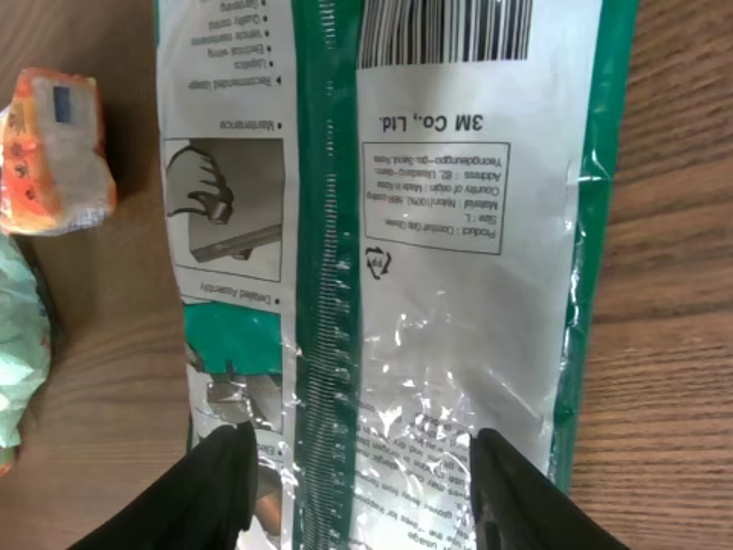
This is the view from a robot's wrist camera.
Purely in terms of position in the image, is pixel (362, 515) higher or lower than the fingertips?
lower

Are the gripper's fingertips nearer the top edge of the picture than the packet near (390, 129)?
no

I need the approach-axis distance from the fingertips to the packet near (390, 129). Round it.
about 0.04 metres

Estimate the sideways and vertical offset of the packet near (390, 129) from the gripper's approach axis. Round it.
right: 0.01 metres, up: 0.05 metres

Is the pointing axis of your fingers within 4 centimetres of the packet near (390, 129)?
no

